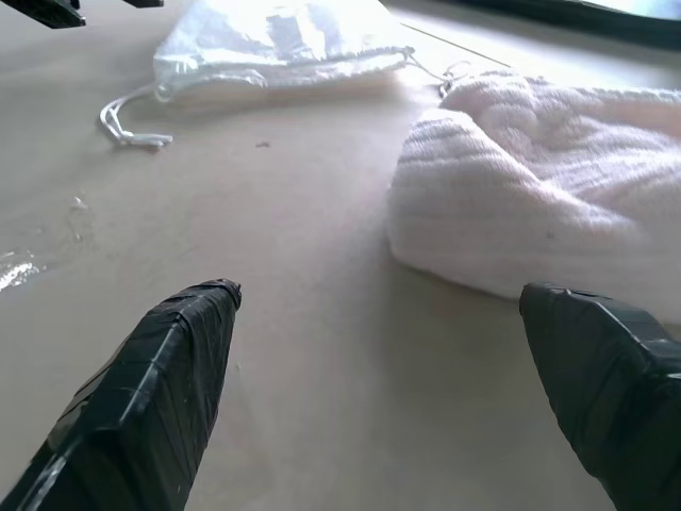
Query: If you measured straight from pixel (455, 135) to the towel @ (552, 203) with a ruler, what would you get?
Result: Looks like 0.055 m.
Query: Are the camera and pixel (251, 100) less than 0.2 m apart? Yes or no?
Result: No.
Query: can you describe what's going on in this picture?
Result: two black-wrapped gripper fingers reach in from the bottom corners over a plain, light greyish-brown surface. a crumpled whitish towel lies on the right, and a clear plastic drawstring bag sits near the top. parts of some dark objects show at the top edges.
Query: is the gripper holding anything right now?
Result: no, nothing
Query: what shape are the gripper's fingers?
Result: they're long and chunky, narrowing toward the tips.
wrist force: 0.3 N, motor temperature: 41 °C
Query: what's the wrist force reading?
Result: 0.3 N
